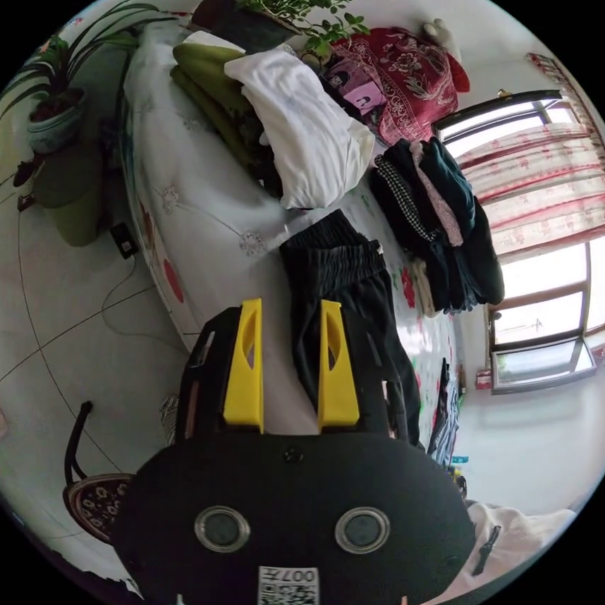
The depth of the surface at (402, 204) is 64.2 cm.
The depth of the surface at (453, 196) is 49.1 cm.
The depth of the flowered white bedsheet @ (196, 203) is 21.9 cm.
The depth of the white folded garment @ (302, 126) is 18.9 cm.
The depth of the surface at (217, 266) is 23.6 cm.
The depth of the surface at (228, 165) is 24.4 cm.
